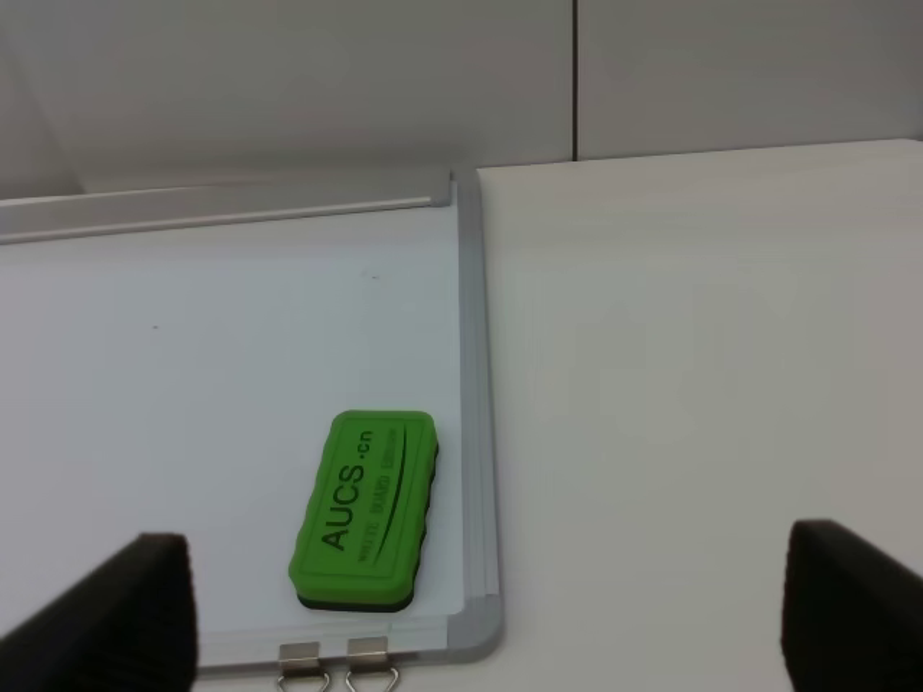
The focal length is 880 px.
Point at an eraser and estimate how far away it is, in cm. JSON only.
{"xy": [368, 508], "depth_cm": 42.3}
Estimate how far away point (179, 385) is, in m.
0.53
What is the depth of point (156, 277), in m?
0.61
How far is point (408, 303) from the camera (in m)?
0.57
